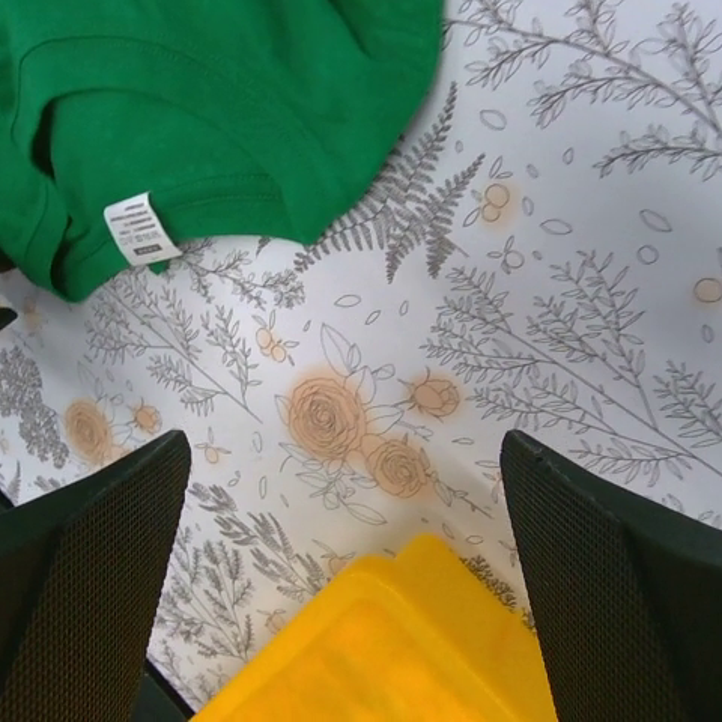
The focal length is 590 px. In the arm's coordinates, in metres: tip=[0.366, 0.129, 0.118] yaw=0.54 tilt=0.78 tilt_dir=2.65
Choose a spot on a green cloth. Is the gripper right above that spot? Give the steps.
Green cloth: pixel (23, 116)
Where the gripper would land: (463, 364)
Error right in the picture ~ -0.200 m
Error up in the picture ~ 0.105 m
Picture right, in the arm's axes = (cos(yaw), sin(yaw)) = (cos(0.54), sin(0.54)) = (0.858, 0.514)
Picture up, in the arm's axes = (-sin(yaw), cos(yaw)) = (-0.514, 0.858)
Move = error right * picture right + error up * picture up = -0.200 * (0.858, 0.514) + 0.105 * (-0.514, 0.858) = (-0.226, -0.013) m
Target = tip + move = (0.366, 0.129) + (-0.226, -0.013) = (0.140, 0.116) m
Distance to move = sqrt((-0.226)**2 + (-0.013)**2) = 0.226 m
Lined up (within 0.02 m)? 0.226 >= 0.02, so no
